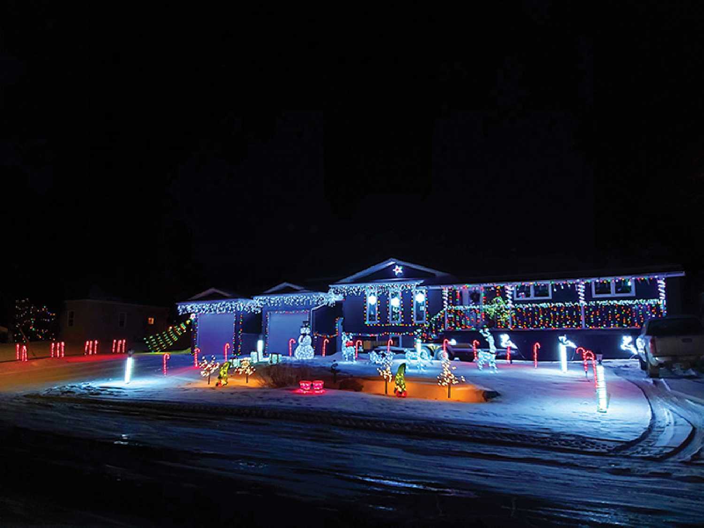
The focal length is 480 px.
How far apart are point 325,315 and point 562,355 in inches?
554

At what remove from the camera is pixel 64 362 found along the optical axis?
82.7 feet

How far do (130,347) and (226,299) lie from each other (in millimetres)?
13237

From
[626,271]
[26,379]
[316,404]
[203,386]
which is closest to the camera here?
[316,404]

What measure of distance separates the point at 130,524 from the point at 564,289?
23455mm

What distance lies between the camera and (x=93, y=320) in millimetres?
36812

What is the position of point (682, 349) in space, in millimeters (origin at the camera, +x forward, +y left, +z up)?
(13062, -8980, -2320)

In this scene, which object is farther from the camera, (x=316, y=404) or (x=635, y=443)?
(x=316, y=404)

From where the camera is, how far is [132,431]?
8.20 metres

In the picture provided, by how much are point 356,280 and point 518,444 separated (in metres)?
20.7

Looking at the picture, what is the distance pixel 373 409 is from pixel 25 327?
114ft

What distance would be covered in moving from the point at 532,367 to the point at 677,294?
8.30 metres

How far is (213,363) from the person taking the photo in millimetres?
17922

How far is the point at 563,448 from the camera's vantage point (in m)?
6.70

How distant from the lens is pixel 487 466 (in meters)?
5.89

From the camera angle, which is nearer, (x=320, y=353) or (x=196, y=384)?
(x=196, y=384)

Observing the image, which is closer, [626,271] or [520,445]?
[520,445]

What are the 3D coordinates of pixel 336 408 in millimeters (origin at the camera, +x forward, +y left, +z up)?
(9984, 317, -2991)

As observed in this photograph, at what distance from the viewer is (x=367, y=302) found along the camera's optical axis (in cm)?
2795

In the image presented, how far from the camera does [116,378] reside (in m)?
17.6

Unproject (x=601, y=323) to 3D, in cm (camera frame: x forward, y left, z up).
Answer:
(2303, -1195, -285)

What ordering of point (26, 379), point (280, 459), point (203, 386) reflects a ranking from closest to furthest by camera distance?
point (280, 459) → point (203, 386) → point (26, 379)

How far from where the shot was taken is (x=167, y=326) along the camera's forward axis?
144ft
